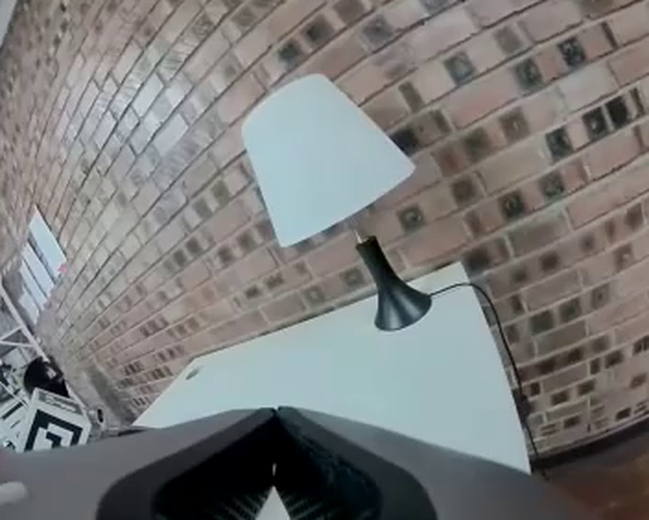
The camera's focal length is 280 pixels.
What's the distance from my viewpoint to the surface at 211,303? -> That's 707 mm.
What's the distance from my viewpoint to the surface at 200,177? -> That's 571 mm.
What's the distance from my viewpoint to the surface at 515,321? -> That's 513 mm.
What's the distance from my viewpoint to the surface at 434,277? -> That's 496 mm.
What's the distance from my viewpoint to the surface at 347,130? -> That's 303 mm.
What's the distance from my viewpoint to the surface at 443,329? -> That's 356 mm.
